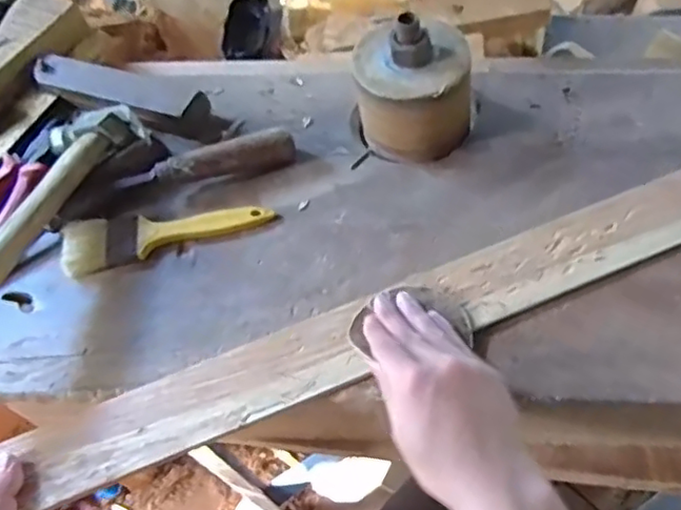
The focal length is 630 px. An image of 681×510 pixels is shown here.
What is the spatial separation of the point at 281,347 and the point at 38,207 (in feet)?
0.755

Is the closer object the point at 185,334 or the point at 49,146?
the point at 185,334

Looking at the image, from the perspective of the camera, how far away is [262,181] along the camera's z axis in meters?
0.599

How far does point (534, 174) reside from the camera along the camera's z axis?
550 millimetres

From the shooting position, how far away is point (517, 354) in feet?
1.488

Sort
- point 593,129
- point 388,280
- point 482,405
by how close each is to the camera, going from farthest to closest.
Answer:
point 593,129, point 388,280, point 482,405

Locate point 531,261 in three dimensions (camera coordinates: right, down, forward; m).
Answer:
(0.154, 0.007, 0.489)

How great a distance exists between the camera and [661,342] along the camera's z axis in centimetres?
43.8

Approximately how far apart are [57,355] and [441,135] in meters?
0.371

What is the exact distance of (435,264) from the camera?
51.1cm

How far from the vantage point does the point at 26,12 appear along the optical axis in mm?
739

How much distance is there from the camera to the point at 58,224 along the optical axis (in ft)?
1.916

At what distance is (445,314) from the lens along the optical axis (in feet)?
1.546

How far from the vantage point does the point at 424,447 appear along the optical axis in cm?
37.8

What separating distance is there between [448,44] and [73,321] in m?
0.394

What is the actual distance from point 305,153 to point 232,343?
198mm

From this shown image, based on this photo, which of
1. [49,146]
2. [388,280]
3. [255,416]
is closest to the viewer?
[255,416]

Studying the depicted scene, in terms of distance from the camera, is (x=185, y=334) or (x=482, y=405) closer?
(x=482, y=405)

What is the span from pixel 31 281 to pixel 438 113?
0.380 meters

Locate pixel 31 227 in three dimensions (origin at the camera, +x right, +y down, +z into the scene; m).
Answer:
(-0.242, -0.018, 0.538)

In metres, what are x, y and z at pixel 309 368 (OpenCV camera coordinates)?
(-0.020, 0.087, 0.470)

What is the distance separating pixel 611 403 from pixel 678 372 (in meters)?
0.055

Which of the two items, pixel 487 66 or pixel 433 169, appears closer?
pixel 433 169
